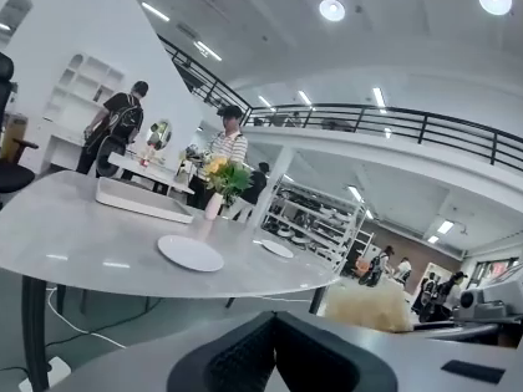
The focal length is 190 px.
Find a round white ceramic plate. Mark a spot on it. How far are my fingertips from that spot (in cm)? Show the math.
Where the fingertips would meet: pixel (285, 309), depth ≈ 11.0 cm
Round white ceramic plate: pixel (188, 253), depth ≈ 39.0 cm
Forward = object depth − fingertip depth = 39.0 − 11.0 = 28.0 cm
Right of the fingertips ≈ -19.0 cm
Down from the fingertips ≈ 1.4 cm
Total distance = √(forward² + right² + down²) = √(28.0² + (-19.0)² + 1.4²) = 33.9 cm
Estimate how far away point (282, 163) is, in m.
4.153
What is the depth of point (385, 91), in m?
2.995
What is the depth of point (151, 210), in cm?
48.8
